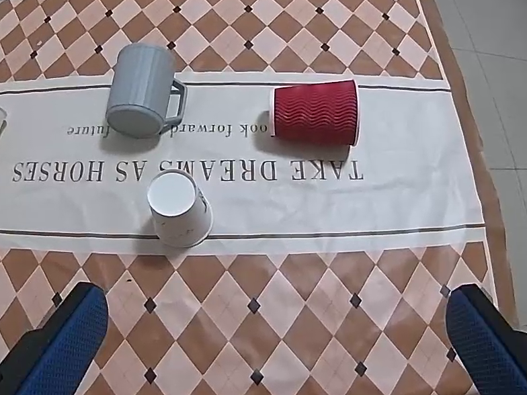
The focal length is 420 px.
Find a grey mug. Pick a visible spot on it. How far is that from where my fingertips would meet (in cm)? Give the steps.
Where the fingertips would meet: at (279, 283), depth: about 12.9 cm
Grey mug: at (142, 84), depth: about 48.2 cm
Ahead = object depth - fingertip depth = 48.2 - 12.9 = 35.3 cm
Right of the fingertips: about -16.3 cm
Down from the fingertips: about -14.0 cm
Straight-line distance = sqrt(ahead^2 + right^2 + down^2) = sqrt(35.3^2 + (-16.3)^2 + (-14.0)^2) = 41.3 cm
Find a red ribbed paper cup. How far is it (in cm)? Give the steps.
Pixel: (306, 111)
Edge pixels: (271, 112), (358, 112)
Span in pixels = 358 - 271 = 87 px
Actual span: about 10.6 cm
Depth = focal length * actual span / span in pixels = 420 * 10.6 / 87 = 51.2 cm
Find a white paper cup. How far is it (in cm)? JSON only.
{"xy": [179, 209], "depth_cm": 41.1}
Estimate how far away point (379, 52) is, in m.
0.638
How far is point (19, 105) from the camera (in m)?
0.544
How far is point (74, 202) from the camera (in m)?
0.490
